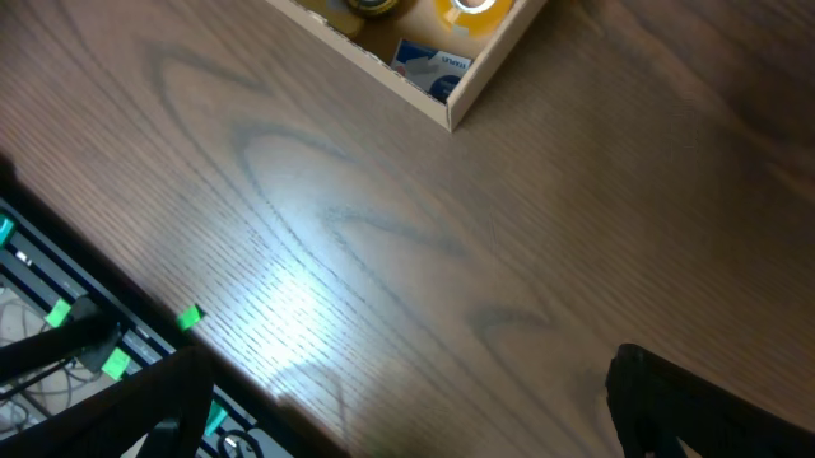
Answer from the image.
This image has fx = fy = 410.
Operator: Figure out the three-component gripper-frame offset to the yellow tape roll at (x=481, y=20). I need it in metres.
Robot: Right 0.05 m, up 0.08 m, forward 0.24 m
